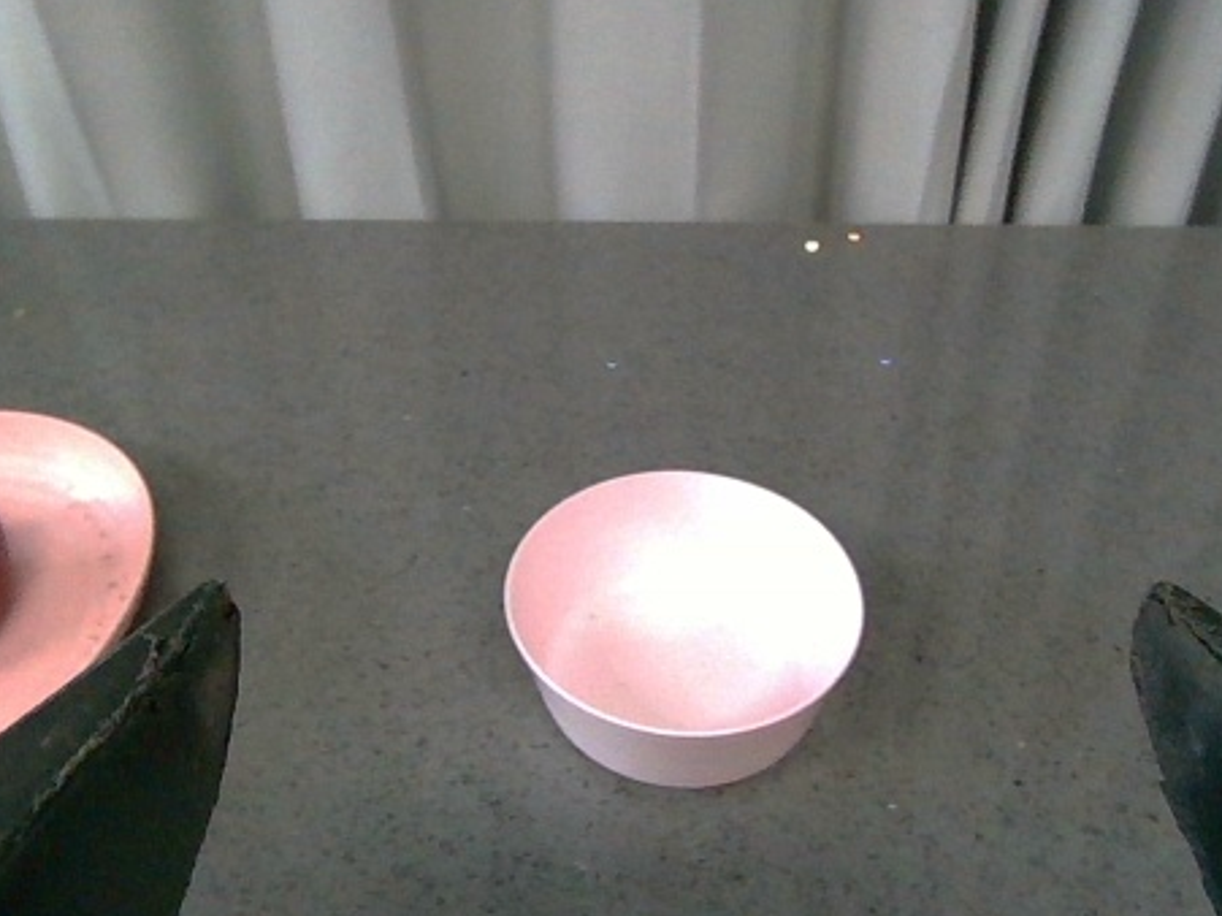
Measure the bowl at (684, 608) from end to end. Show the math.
Actual size ≈ 12.5 cm
Edge pixels: (621, 478), (766, 768)
Size in the image = √((766 − 621)² + (768 − 478)²) = 324 px
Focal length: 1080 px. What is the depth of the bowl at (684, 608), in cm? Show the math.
Depth = focal length × actual size ÷ size in the image = 1080 × 12.5 ÷ 324 = 41.7 cm
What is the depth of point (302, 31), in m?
0.67
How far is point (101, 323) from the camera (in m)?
0.63
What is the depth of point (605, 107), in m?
0.69
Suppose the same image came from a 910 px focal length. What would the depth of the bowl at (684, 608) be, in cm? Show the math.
Depth = focal length × actual size ÷ size in the image = 910 × 12.5 ÷ 324 = 35.1 cm
